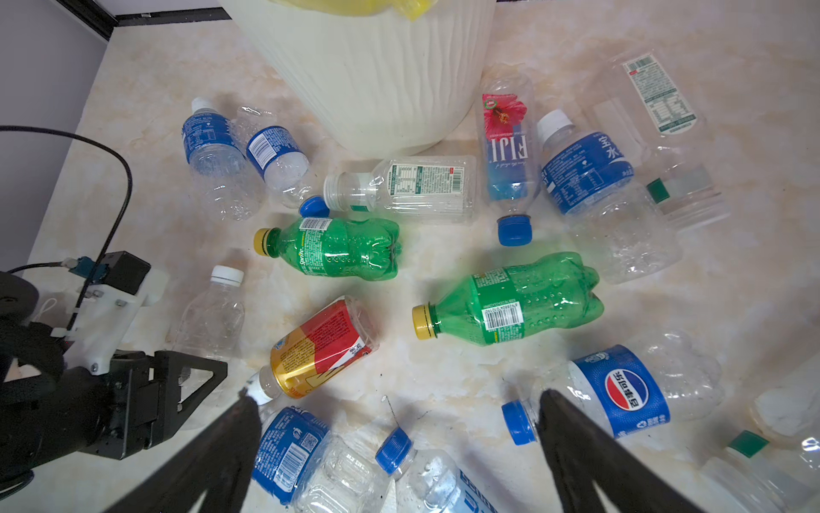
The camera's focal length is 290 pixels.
Question: Is it false that the white cap at 223,275 sits right of the photo's centre?
Answer: yes

Question: If this camera image were flipped horizontally once, which side of the Pepsi bottle at 639,385 would the yellow cap at 423,321 be on: left or right?
Answer: right

Question: If this photo were cropped to just its left half, would most of the Pepsi bottle at 639,385 survive the crop?
Answer: no

Question: Would the Pepsi bottle at 639,385 need a longer hook than the white cap at 223,275 to pull it in to the camera?
Answer: no

Question: After spinning the image half a turn, is the white cap at 223,275 on the right-hand side?
Answer: yes

